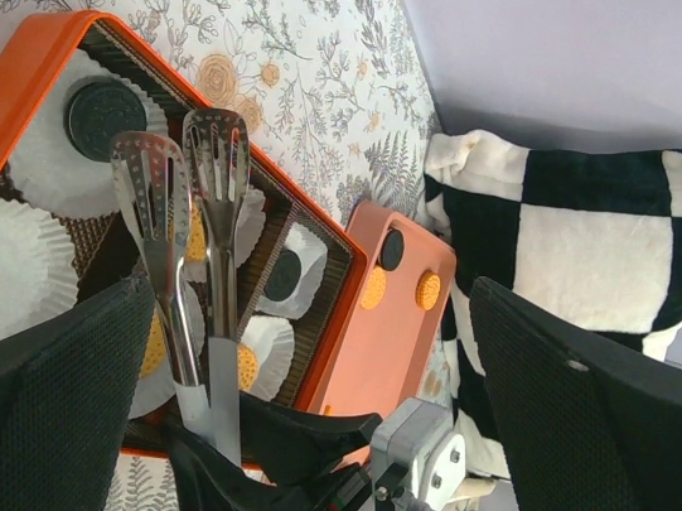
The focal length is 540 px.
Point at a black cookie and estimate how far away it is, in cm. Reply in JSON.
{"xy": [279, 293], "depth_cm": 46.3}
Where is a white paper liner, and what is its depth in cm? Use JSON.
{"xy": [0, 289], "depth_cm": 28.5}
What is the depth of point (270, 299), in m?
0.459
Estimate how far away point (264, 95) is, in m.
0.429
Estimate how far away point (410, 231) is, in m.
0.612
